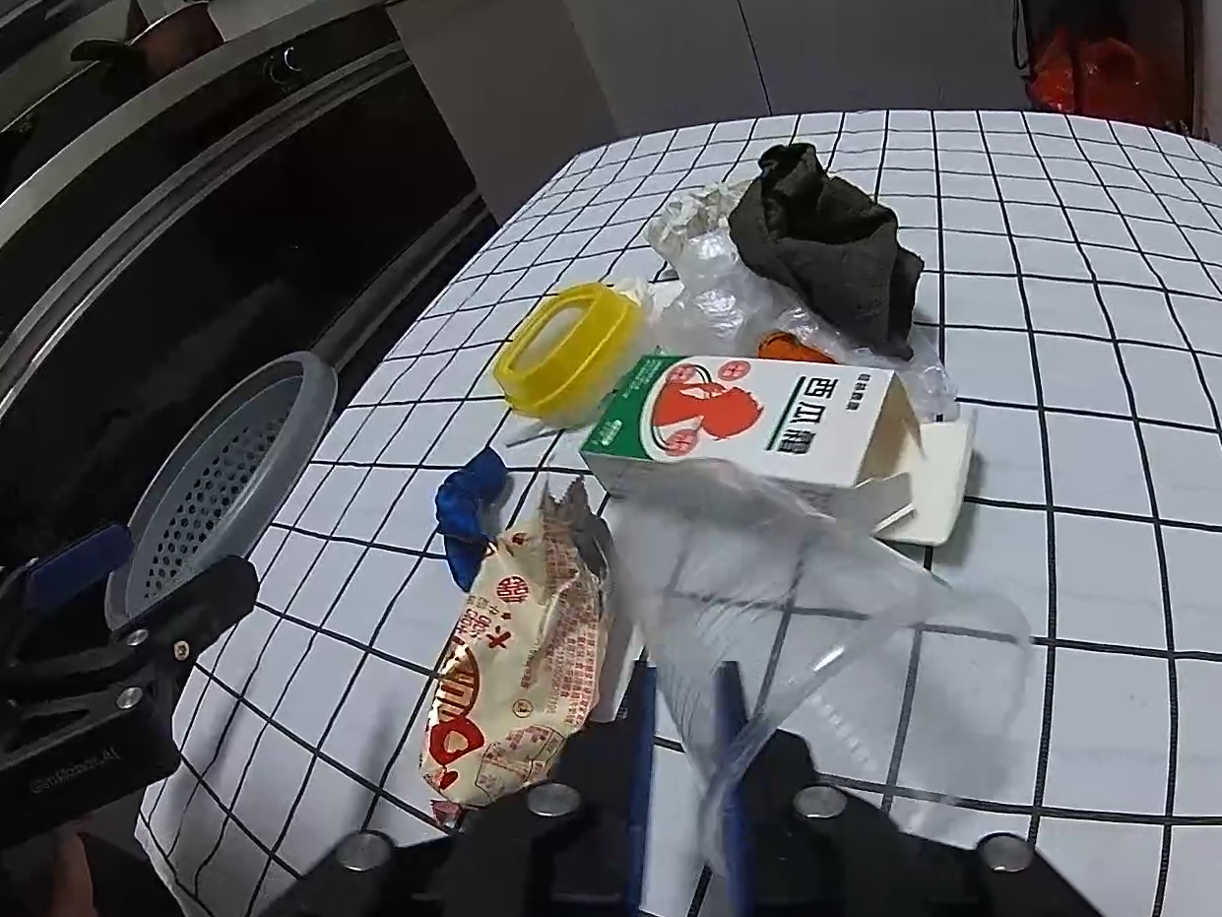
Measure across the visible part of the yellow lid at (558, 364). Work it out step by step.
Real span ≈ 6.8 cm
Endpoints: (520, 413), (618, 291)
Span in pixels = sqrt((618 - 520)^2 + (413 - 291)^2) = 156 px
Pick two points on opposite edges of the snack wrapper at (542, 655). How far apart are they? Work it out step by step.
Real span ≈ 4.5 cm
Endpoints: (451, 635), (601, 668)
Span in pixels = sqrt((601 - 451)^2 + (668 - 635)^2) = 154 px
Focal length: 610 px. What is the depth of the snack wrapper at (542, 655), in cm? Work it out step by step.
Distance from the camera = focal length * real span / span in pixels = 610 * 4.5 / 154 = 17.8 cm
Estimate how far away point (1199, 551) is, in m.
0.14
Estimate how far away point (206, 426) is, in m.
0.42
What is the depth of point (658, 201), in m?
0.39
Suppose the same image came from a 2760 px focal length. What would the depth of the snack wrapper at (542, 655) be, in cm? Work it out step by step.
Distance from the camera = focal length * real span / span in pixels = 2760 * 4.5 / 154 = 80.6 cm
